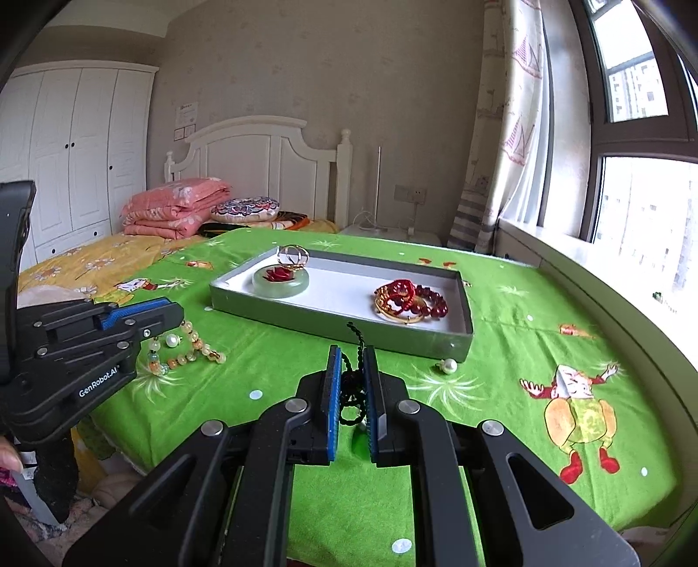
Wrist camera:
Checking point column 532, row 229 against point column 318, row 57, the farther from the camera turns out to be point column 318, row 57.
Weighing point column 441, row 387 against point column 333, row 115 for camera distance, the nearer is point column 441, row 387.
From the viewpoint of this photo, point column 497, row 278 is 46 cm away.
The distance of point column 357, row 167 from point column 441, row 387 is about 145 cm.
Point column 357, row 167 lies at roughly 143 cm from the camera.
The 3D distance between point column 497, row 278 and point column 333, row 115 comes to 138 cm.
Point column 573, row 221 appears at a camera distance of 82 cm.
